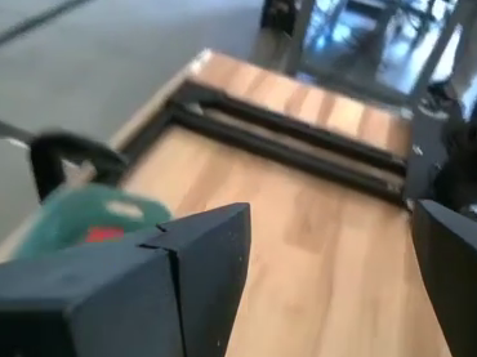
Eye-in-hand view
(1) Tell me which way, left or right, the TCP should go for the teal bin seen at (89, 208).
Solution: left
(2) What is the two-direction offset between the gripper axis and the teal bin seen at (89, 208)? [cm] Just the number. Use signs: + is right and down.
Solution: -19.0, 11.8
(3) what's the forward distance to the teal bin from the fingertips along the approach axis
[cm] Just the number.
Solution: 22.8
